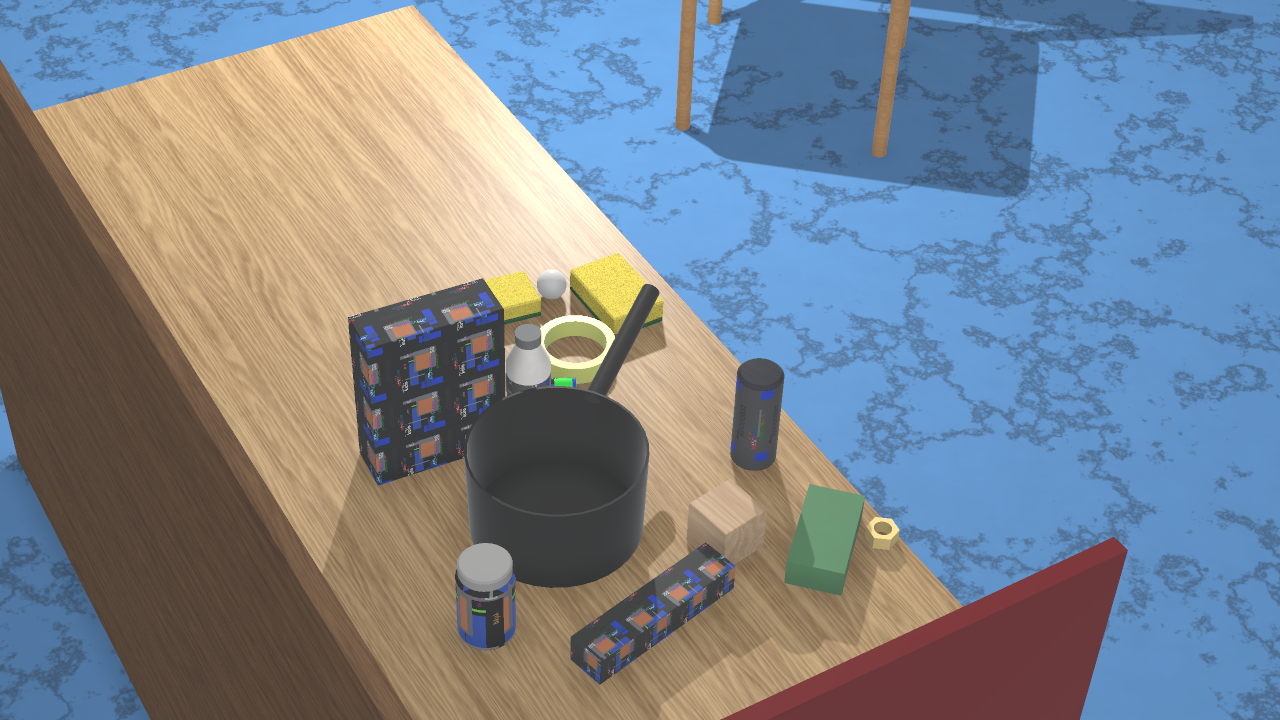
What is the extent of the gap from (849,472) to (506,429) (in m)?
1.07

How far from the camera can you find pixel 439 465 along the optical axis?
231.6 centimetres

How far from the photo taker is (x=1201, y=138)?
3.92 meters

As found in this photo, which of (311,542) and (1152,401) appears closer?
(311,542)

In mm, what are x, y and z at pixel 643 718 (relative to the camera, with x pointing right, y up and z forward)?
(4, -365, 2059)

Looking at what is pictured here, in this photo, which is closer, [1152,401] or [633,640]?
[633,640]

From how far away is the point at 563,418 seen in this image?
7.487 ft

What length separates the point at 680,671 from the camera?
2106 mm

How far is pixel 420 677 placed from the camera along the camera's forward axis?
82.27 inches

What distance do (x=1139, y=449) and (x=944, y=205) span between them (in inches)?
26.73

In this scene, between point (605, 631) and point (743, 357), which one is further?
point (743, 357)

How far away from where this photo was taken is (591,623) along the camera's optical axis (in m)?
2.10

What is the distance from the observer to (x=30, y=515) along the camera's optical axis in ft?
10.15

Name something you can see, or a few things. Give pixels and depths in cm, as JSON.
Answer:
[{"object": "sponge", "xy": [611, 291], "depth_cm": 250.4}]

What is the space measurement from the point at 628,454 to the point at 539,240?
46.4 cm

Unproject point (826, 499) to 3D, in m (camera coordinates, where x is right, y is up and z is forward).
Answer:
(0.207, -0.155, 2.248)

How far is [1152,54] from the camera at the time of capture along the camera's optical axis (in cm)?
413.4

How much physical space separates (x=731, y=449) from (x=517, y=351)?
272 millimetres
